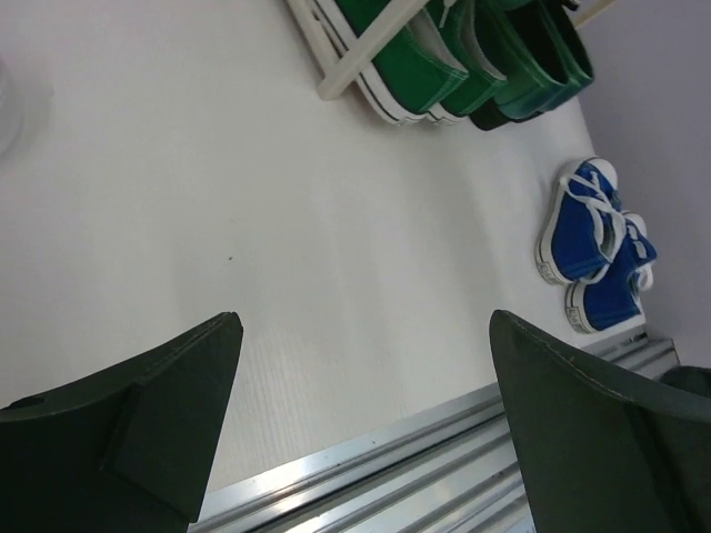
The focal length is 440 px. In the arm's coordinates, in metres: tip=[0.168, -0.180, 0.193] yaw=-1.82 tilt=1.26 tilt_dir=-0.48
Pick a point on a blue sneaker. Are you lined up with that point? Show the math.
Blue sneaker: pixel (581, 238)
Going straight down, the gripper lands at: (211, 365)
Offset right in the picture ~ 0.399 m
Offset up in the picture ~ 0.164 m
Picture right, in the arm's axes = (cos(yaw), sin(yaw)) = (cos(-1.82), sin(-1.82)) = (-0.247, -0.969)
Picture up, in the arm's axes = (-sin(yaw), cos(yaw)) = (0.969, -0.247)
Move = offset right * picture right + offset up * picture up = 0.399 * (-0.247, -0.969) + 0.164 * (0.969, -0.247) = (0.060, -0.427) m
Target = tip + move = (0.168, -0.180) + (0.060, -0.427) = (0.228, -0.607) m
Length of the move = sqrt(0.060**2 + (-0.427)**2) = 0.431 m
Lined up (within 0.02 m)? 0.431 >= 0.02, so no
